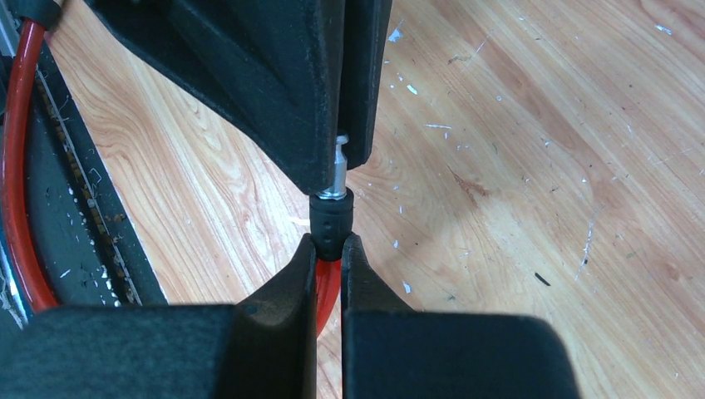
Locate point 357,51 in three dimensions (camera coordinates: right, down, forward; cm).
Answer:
(0.2, -4.0, 9.7)

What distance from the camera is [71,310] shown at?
1.33 inches

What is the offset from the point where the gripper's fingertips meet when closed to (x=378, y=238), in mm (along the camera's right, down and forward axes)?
(24, 6, 70)

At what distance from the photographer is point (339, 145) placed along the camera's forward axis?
118mm

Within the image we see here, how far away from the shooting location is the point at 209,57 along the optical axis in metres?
0.098

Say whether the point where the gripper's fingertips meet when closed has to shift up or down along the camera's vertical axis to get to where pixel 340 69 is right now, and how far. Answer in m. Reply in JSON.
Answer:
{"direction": "up", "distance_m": 0.052}

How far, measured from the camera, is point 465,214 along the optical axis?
21.3cm

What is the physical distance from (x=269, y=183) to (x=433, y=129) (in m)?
0.112

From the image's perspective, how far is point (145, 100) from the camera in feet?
0.873

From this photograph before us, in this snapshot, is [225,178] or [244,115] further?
[225,178]

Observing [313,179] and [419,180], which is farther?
[419,180]

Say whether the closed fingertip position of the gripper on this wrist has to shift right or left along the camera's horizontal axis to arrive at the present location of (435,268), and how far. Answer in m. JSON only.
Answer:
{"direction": "right", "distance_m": 0.056}

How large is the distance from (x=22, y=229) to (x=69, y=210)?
3.5 centimetres

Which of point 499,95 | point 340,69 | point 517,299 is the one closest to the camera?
point 340,69

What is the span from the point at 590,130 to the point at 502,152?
0.170 feet

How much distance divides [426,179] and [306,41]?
15.2cm

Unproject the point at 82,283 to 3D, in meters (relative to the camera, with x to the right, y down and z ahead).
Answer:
(-0.186, 0.060, 0.247)

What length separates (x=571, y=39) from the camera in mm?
221

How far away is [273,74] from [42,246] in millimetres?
271

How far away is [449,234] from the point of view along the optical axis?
0.212 meters

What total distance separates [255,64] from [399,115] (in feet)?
0.499

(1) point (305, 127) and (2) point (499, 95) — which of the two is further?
(2) point (499, 95)

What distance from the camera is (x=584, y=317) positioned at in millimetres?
192

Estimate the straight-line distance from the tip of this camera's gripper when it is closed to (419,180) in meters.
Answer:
0.092

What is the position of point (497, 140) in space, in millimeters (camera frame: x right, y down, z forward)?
(91, -34, 217)

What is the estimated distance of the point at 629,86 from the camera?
21.0cm

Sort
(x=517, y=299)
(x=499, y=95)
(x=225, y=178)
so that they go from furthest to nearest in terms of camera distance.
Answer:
(x=225, y=178) → (x=499, y=95) → (x=517, y=299)
